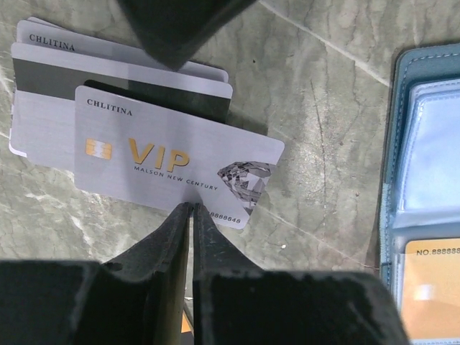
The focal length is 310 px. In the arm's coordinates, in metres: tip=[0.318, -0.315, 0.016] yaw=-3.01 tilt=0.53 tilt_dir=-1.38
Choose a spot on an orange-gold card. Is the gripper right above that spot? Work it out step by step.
Orange-gold card: at (456, 283)
Where the gripper would land: (192, 206)
Error right in the picture ≈ 0.129 m
Error up in the picture ≈ -0.033 m
Picture right, in the arm's axes = (cos(yaw), sin(yaw)) = (cos(-3.01), sin(-3.01)) = (-0.991, -0.131)
Picture up, in the arm's axes = (-sin(yaw), cos(yaw)) = (0.131, -0.991)
Move = error right × picture right + error up × picture up = 0.129 × (-0.991, -0.131) + (-0.033) × (0.131, -0.991) = (-0.132, 0.016) m
Goal = tip + move = (0.318, -0.315) + (-0.132, 0.016) = (0.186, -0.299) m
Distance to move = √((-0.132)² + 0.016²) = 0.133 m
Lined up (within 0.02 m)? 0.133 ≥ 0.02, so no
